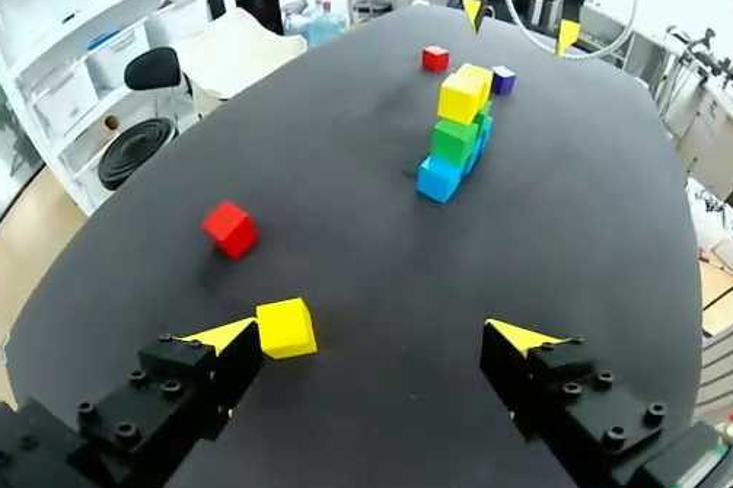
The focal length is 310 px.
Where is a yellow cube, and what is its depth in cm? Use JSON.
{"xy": [286, 328], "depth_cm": 17.3}
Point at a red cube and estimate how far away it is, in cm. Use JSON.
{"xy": [233, 233], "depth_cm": 22.2}
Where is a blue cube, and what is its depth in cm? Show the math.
Location: (437, 176)
Edges: (419, 173), (456, 186)
Apparent span = sqrt((456 - 419)^2 + (186 - 173)^2) = 39 px
Physical span ≈ 3.4 cm
Depth = focal length * physical span / apparent span = 310 * 3.4 / 39 = 27.0 cm
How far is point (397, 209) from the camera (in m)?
0.27
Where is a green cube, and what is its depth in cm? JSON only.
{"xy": [453, 139], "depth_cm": 23.7}
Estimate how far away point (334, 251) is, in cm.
24.2
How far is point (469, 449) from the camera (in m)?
0.14
